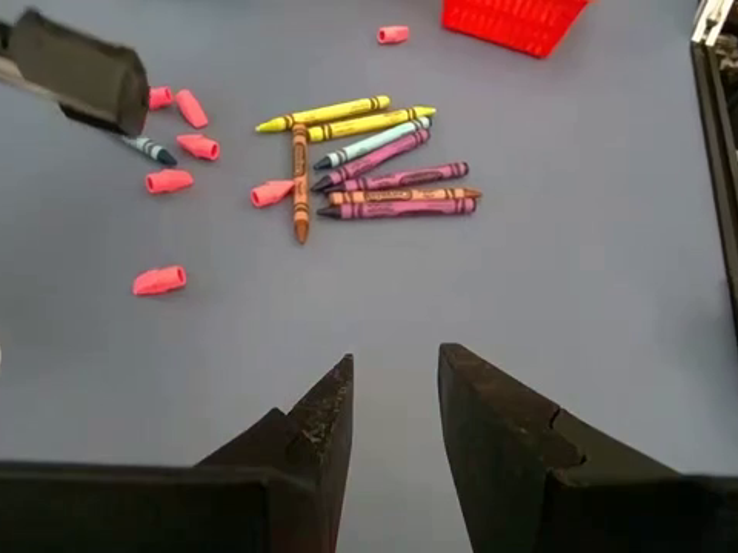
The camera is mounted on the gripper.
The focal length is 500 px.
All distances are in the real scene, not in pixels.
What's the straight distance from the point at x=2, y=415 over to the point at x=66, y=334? ~1.6 in
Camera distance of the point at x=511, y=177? ~12.7 in
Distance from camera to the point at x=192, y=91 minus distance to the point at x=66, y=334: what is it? ~4.1 in
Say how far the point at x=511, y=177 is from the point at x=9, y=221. ~11.4 in
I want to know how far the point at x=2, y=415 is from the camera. ~7.7 in
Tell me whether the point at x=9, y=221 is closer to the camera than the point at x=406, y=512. nope
